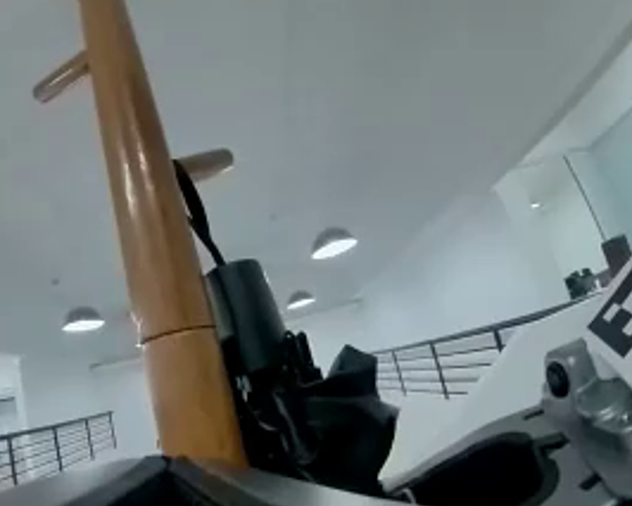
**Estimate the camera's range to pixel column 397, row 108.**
The camera is 3.57 metres from pixel column 397, row 108.

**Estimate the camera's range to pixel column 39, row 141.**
The camera is 2.34 metres from pixel column 39, row 141.

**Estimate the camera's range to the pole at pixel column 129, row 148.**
The camera is 0.15 metres from the pole at pixel column 129, row 148.

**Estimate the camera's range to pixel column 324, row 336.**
The camera is 7.34 metres from pixel column 324, row 336.

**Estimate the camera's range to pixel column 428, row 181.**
The camera is 4.70 metres from pixel column 428, row 181.

